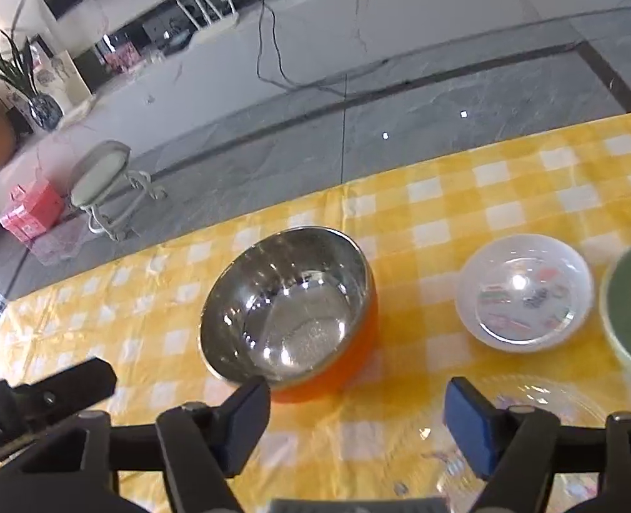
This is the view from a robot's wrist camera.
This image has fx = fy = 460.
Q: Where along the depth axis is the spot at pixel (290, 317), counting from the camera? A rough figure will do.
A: Roughly 33 centimetres
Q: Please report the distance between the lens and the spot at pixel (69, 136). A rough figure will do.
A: Roughly 176 centimetres
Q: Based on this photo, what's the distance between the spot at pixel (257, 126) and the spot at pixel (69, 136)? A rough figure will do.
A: Roughly 89 centimetres
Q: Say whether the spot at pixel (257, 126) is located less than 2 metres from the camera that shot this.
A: Yep
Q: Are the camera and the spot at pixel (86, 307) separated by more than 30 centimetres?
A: Yep
